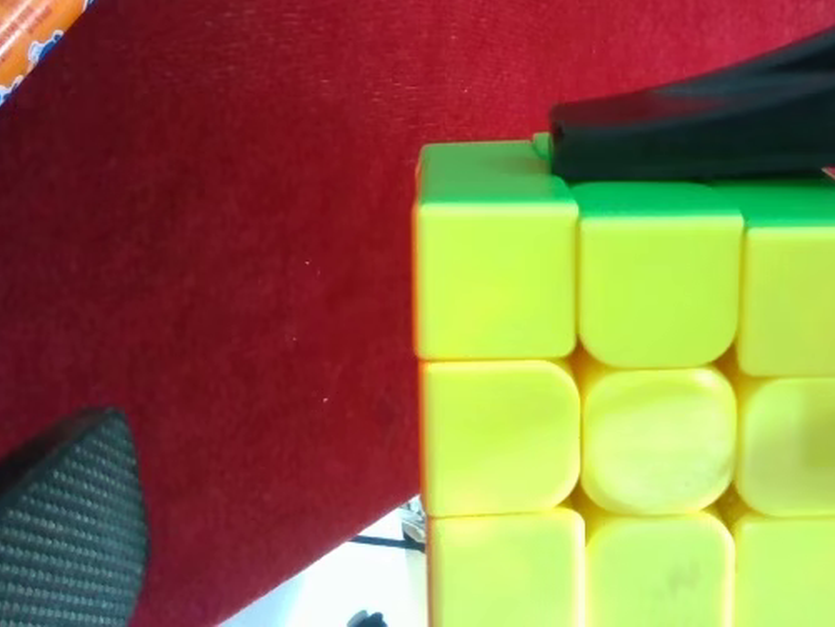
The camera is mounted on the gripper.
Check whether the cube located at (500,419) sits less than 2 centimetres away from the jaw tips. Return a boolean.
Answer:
True
